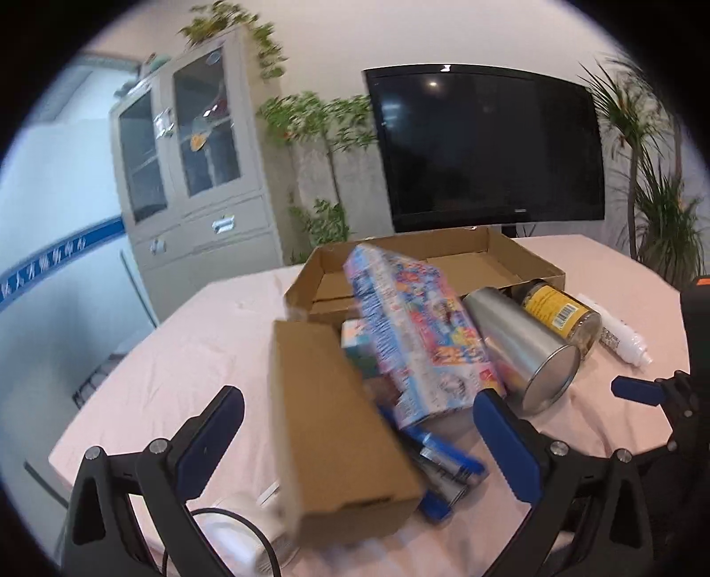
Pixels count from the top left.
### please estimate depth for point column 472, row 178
Around 90.2 cm.

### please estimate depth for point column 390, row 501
Around 11.9 cm.

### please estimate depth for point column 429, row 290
Around 28.0 cm.

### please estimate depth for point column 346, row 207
Around 125.5 cm.

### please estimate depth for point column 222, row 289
Around 76.4 cm.

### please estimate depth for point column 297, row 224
Around 116.1 cm.

